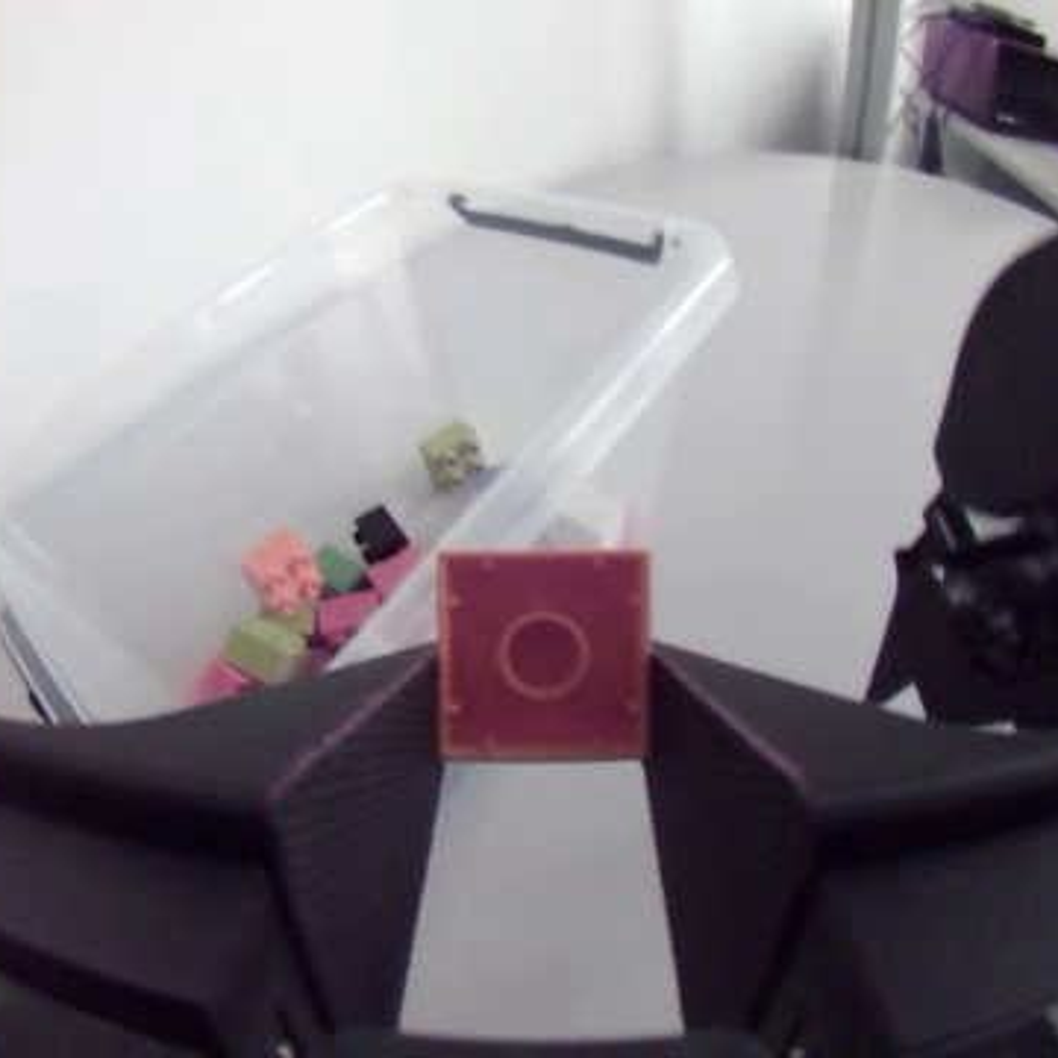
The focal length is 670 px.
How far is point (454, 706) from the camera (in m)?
0.096
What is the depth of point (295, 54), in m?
0.445
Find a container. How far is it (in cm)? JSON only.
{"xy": [695, 280], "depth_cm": 22.6}
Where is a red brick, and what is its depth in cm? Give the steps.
Location: (545, 653)
Opposite edges: (542, 551), (542, 759)
Size in the image = 759 − 551 = 208 px
Real size ≈ 3.2 cm
Distance from the camera = focal length × real size ÷ size in the image = 670 × 3.2 ÷ 208 = 10.3 cm
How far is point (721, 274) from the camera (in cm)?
23.5
